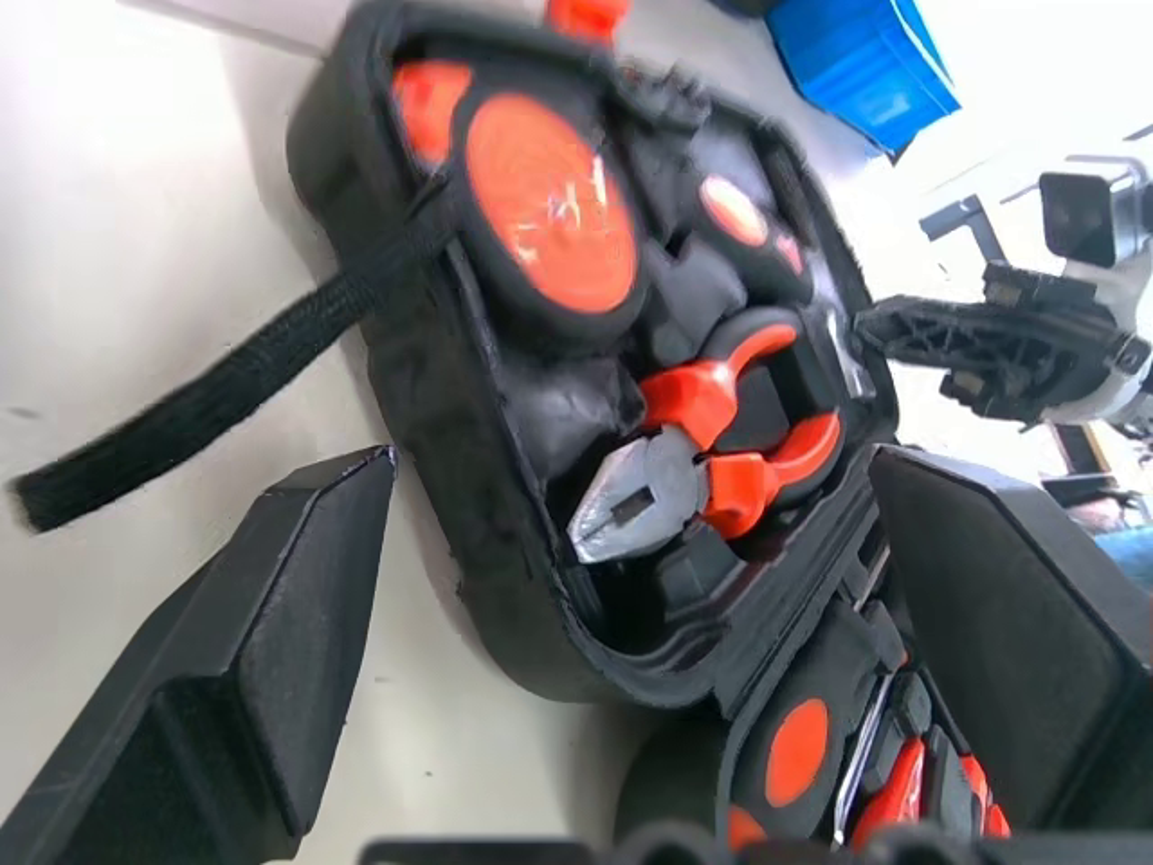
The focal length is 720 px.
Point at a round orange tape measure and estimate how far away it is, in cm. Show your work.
Position in the image: (550, 190)
Edge pixels: (487, 101), (618, 303)
Apparent size = √((618 - 487)² + (303 - 101)²) = 241 px
Physical size ≈ 4.8 cm
Distance from the camera = focal length · physical size / apparent size = 720 · 4.8 / 241 = 14.3 cm
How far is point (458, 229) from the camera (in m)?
0.124
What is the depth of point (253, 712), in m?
0.061
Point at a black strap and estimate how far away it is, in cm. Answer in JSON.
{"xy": [217, 415], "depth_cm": 9.5}
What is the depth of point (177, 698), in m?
0.058
